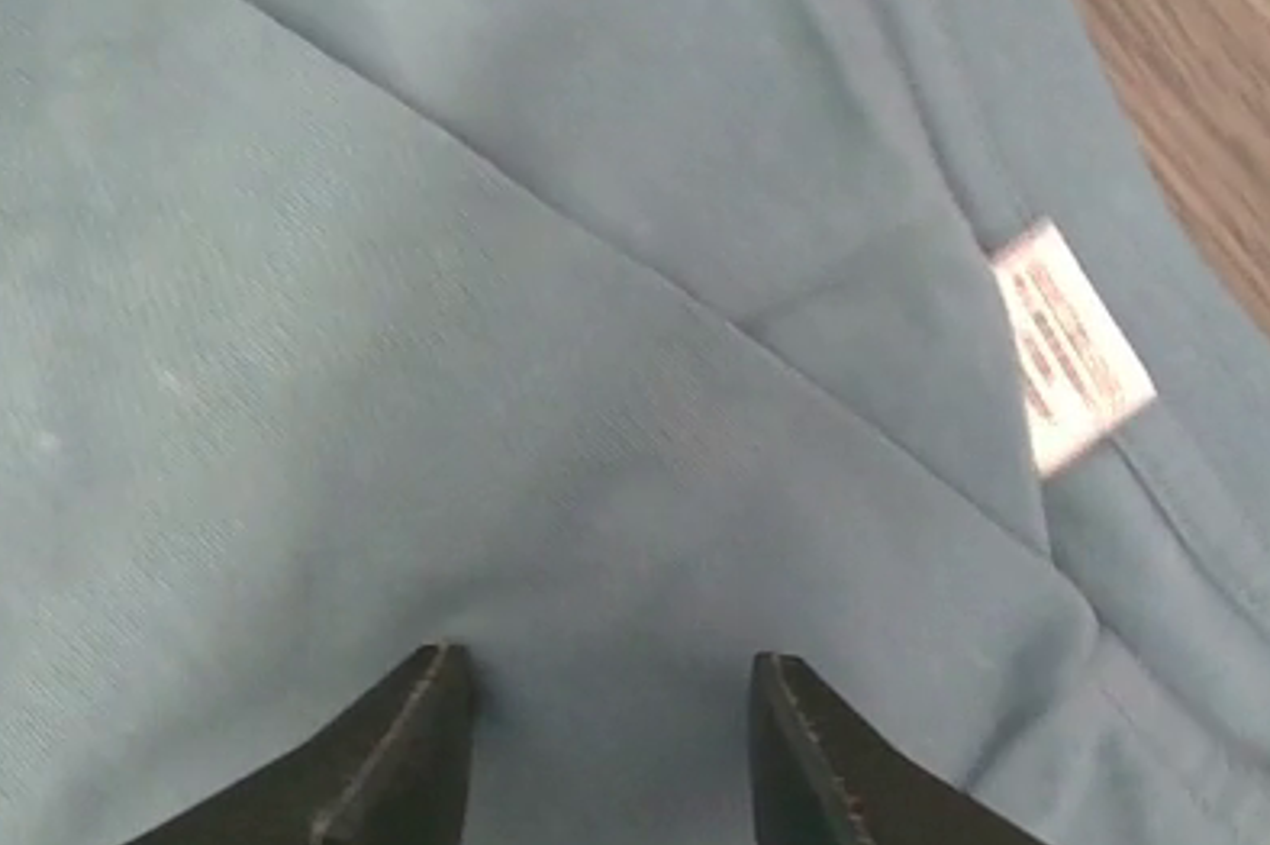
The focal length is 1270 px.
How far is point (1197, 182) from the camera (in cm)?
16.5
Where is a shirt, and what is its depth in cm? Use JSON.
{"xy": [236, 243], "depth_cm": 14.2}
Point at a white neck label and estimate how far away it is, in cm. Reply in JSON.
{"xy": [1058, 346], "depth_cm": 16.2}
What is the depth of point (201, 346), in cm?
14.2
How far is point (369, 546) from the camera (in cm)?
14.8
